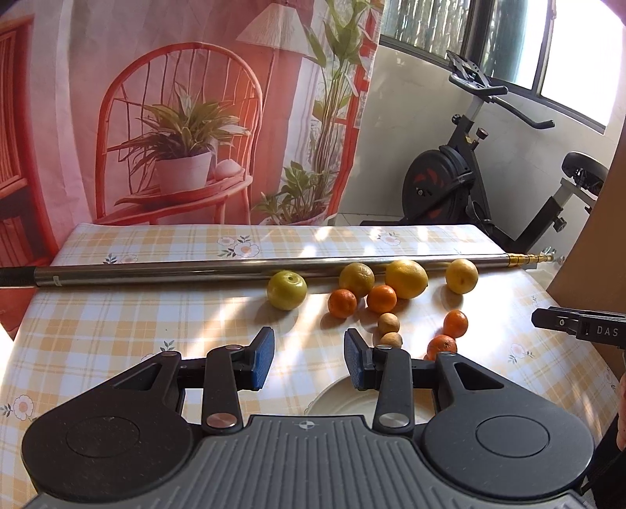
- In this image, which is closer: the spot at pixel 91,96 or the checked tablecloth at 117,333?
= checked tablecloth at 117,333
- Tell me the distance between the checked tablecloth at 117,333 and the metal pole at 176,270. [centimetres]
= 10.8
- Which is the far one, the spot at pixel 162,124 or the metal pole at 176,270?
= spot at pixel 162,124
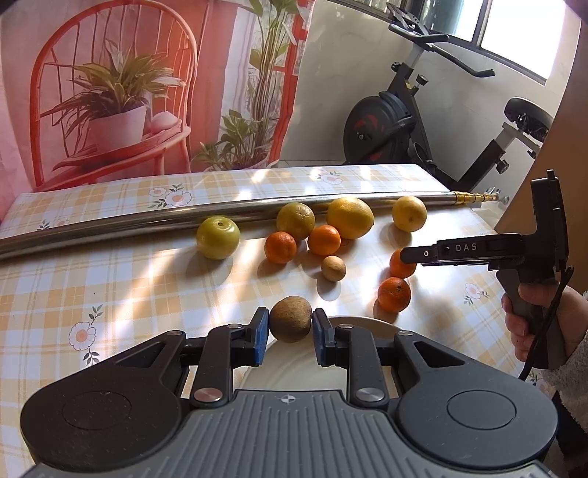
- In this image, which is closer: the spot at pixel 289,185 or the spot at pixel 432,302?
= spot at pixel 432,302
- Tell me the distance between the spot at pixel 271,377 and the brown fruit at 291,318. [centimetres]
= 8.9
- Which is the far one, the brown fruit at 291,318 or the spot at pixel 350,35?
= spot at pixel 350,35
